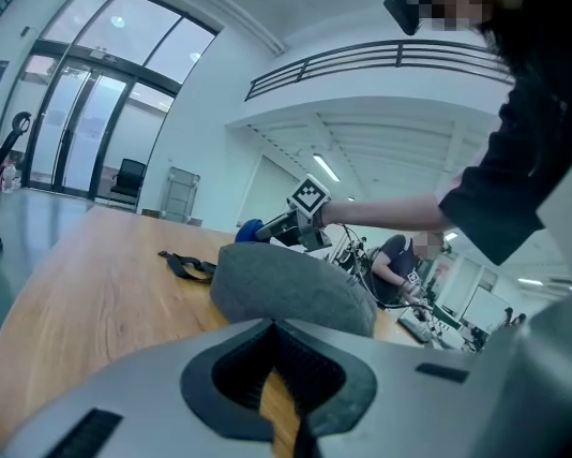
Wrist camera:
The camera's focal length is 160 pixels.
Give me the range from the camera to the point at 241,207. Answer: roughly 4.236 m
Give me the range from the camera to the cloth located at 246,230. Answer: roughly 0.379 m
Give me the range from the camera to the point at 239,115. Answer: roughly 2.826 m
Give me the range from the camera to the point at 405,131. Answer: roughly 1.756 m
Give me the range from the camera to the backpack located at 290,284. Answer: roughly 0.216 m
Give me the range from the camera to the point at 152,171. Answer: roughly 2.476 m
